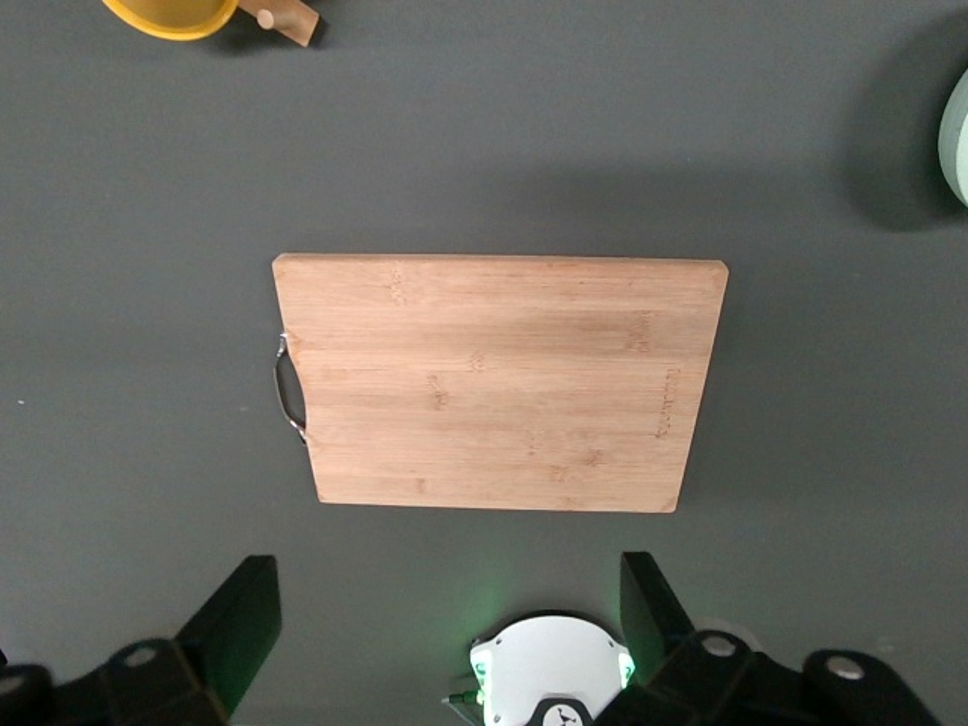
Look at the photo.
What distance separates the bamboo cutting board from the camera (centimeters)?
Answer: 47.2cm
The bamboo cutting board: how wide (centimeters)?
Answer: 32.4cm
